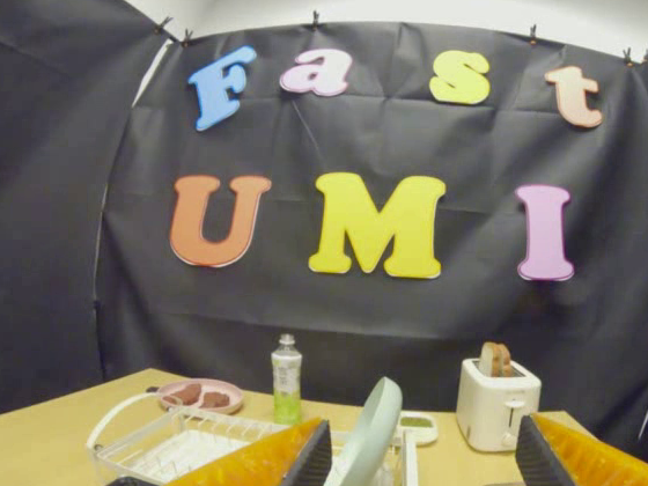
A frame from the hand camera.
(1) the white toaster at (496, 404) or the pink dish at (210, 398) nearer to camera
Return JSON.
Solution: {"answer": "white toaster"}
(2) point (153, 182) or the green bottle at (286, 380) nearer to camera
Return JSON.
Solution: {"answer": "green bottle at (286, 380)"}
(3) point (562, 326) or point (250, 248) nearer to camera
Return JSON.
Solution: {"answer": "point (562, 326)"}
(4) point (201, 294) or point (419, 350) nearer to camera
Return JSON.
Solution: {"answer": "point (419, 350)"}
